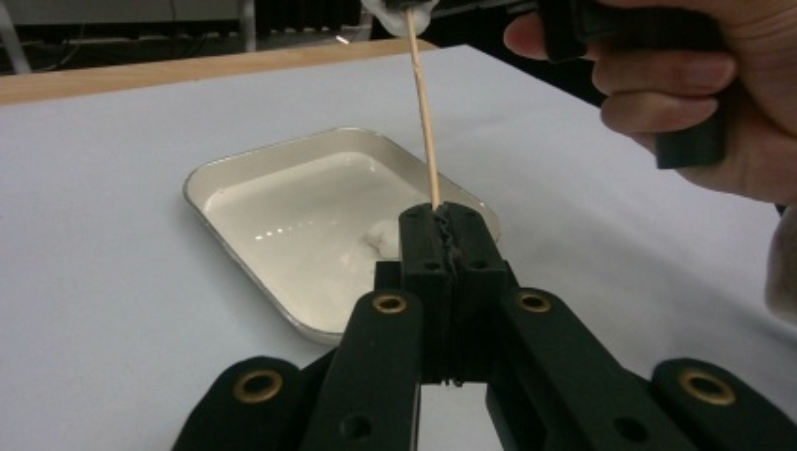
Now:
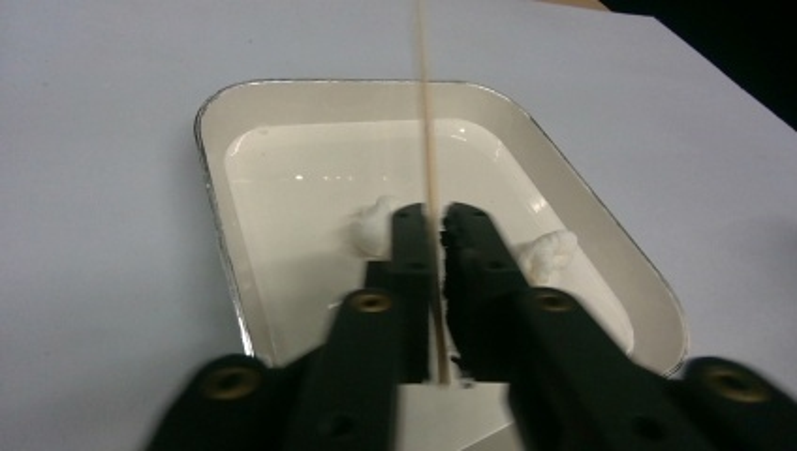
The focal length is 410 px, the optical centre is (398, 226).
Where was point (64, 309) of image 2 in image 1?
[151, 308]
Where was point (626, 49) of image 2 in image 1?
[450, 73]
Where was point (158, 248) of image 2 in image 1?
[187, 269]
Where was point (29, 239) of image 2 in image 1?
[113, 283]
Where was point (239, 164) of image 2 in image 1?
[214, 214]
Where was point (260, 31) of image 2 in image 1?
[192, 132]
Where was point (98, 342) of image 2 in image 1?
[177, 318]
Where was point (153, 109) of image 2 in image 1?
[146, 199]
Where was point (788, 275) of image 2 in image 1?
[571, 187]
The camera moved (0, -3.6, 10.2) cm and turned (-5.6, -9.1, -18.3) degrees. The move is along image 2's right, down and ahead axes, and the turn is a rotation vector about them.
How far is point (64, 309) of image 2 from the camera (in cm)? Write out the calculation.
In image 1: (151, 308)
Lens distortion: small
Without the rotation = (151, 308) rotated by (5.6, 9.1, 18.3) degrees = (227, 198)
Shift in x = 227 - 64 = 163 px
Pixels from centre = 227 - 398 = -171 px
Depth = (focal length · move right - pixels from centre · move ahead) / shift = (410 · 0 - (-171) · 10.2) / 163 = (0 - (-1744.2)) / 163 = 1744.2 / 163 = 10.7 cm
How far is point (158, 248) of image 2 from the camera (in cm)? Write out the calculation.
In image 1: (187, 269)
Lens distortion: small
Without the rotation = (187, 269) rotated by (5.6, 9.1, 18.3) degrees = (266, 174)
Shift in x = 266 - 158 = 108 px
Pixels from centre = 266 - 398 = -132 px
Depth = (focal length · move right - pixels from centre · move ahead) / shift = (410 · 0 - (-132) · 10.2) / 108 = (0 - (-1346.4)) / 108 = 1346.4 / 108 = 12.5 cm
